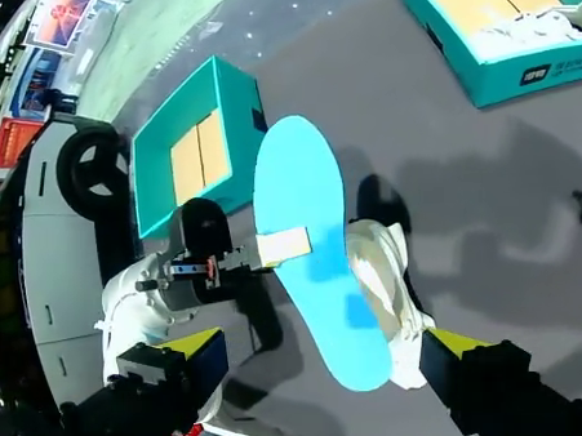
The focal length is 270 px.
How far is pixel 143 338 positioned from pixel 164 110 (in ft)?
1.788

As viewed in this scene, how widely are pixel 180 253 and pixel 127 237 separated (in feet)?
8.720

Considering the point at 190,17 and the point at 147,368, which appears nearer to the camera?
the point at 147,368

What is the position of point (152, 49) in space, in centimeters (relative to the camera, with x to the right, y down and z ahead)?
(-182.0, -214.8, 268.7)

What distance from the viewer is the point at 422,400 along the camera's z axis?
1.226ft

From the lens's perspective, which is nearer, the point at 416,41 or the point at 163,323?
the point at 163,323

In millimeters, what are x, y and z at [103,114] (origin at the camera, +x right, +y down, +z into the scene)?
(-3095, -1717, 3473)

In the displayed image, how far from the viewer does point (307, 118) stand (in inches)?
20.76

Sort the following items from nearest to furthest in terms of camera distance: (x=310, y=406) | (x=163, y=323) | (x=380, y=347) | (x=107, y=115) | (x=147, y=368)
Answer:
(x=147, y=368), (x=380, y=347), (x=163, y=323), (x=310, y=406), (x=107, y=115)

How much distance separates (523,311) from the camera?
29.5 cm

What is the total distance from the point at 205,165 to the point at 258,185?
48.4 cm

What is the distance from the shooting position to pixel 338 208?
21.2 centimetres

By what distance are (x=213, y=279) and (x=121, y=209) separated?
2774 millimetres

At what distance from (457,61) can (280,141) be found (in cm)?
32.1

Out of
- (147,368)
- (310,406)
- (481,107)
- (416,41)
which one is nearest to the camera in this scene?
(147,368)

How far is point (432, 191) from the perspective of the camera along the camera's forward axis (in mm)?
393

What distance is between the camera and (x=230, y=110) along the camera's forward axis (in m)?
0.485

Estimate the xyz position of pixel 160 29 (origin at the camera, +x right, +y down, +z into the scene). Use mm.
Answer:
(-1800, -2499, 2682)

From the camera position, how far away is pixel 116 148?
2.531 metres

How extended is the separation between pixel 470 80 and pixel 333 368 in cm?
42.3

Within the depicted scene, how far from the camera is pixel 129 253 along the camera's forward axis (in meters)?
2.381

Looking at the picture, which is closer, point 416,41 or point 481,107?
point 481,107

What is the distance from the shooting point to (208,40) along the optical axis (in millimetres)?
2060
